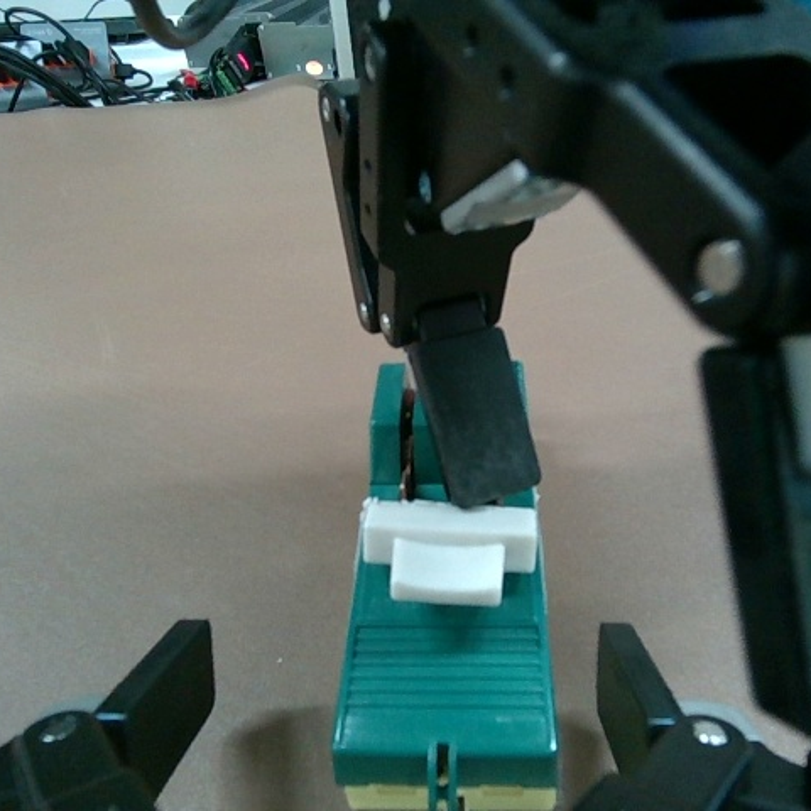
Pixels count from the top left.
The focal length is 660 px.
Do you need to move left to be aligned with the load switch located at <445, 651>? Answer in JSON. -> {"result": false}
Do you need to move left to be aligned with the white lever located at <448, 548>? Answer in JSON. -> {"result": false}
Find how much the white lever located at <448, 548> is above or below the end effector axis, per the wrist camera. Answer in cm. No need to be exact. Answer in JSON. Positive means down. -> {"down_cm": -4}
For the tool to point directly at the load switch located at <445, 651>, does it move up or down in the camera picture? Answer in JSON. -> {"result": "up"}
